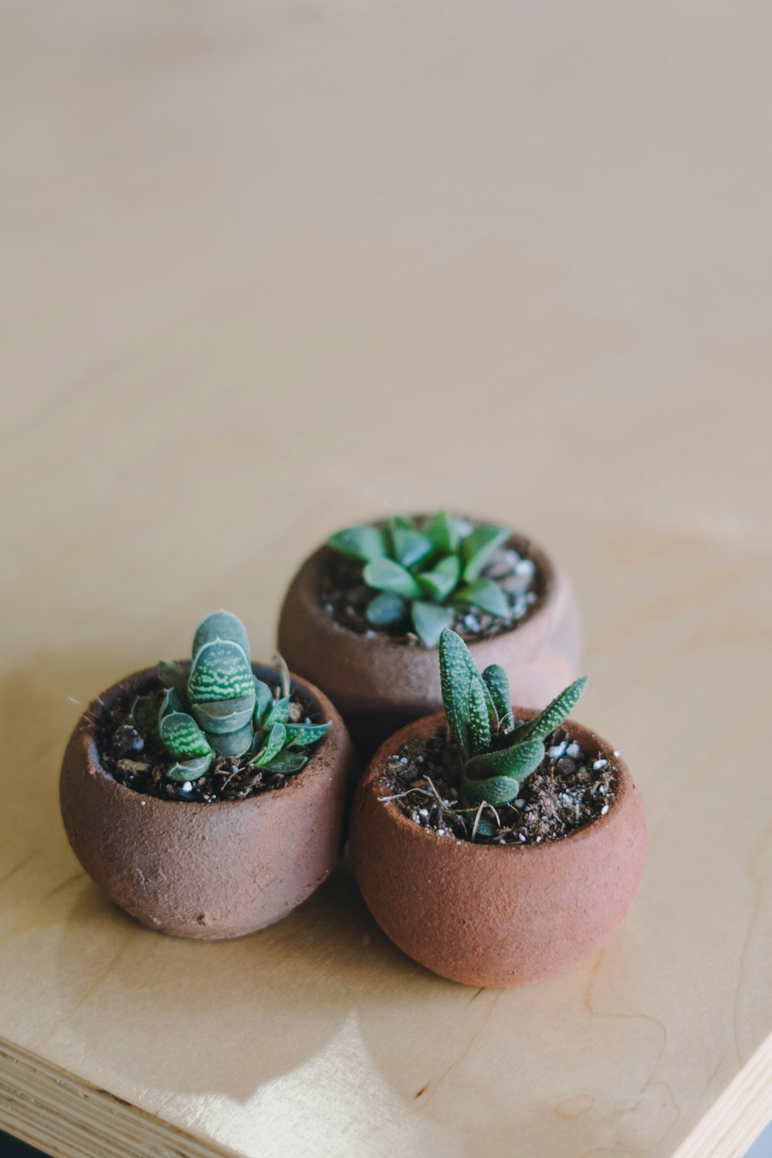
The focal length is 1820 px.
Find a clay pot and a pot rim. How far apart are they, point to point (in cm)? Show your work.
Clay pot: pixel (413, 672), depth ~ 45.9 cm
Pot rim: pixel (496, 848), depth ~ 39.7 cm
Gap across the image ~ 3.9 cm
Depth gap = 45.9 - 39.7 = 6.2 cm
Total distance = sqrt(gap across the image**2 + depth gap**2) = sqrt(3.9**2 + 6.2**2) = 7.3 cm
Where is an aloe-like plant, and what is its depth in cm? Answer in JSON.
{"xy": [224, 706], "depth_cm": 40.8}
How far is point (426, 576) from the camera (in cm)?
47.0
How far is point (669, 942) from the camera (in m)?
0.44
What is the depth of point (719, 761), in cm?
50.3
